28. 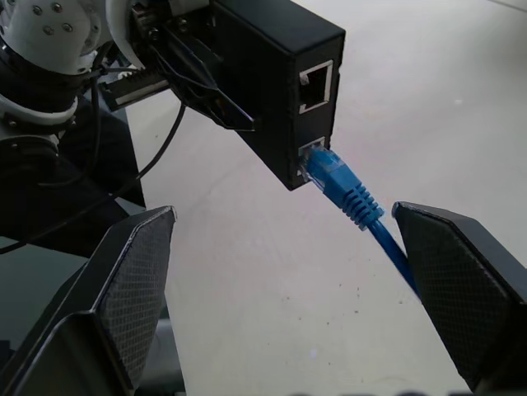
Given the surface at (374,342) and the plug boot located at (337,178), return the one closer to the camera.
The plug boot located at (337,178)
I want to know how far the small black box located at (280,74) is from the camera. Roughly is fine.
About 10 cm
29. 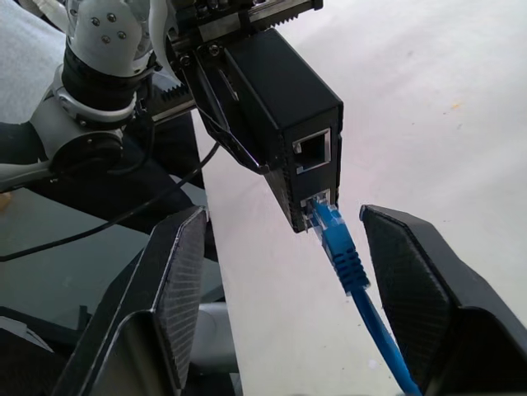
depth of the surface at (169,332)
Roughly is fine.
About 6 cm
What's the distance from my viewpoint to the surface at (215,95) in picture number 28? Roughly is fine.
About 12 cm
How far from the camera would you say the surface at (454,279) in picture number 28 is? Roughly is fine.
About 7 cm
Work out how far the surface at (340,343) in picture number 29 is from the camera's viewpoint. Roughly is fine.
About 22 cm
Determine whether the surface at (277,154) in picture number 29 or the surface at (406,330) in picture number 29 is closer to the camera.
The surface at (406,330) in picture number 29
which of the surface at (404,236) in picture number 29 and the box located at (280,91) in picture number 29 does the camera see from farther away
The box located at (280,91) in picture number 29
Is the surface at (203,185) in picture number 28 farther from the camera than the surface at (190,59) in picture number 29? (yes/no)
Yes
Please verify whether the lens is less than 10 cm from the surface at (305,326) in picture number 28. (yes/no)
No
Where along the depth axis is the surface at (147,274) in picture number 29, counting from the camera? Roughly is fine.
About 7 cm
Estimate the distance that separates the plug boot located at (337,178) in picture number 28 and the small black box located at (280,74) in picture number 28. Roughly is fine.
About 4 cm
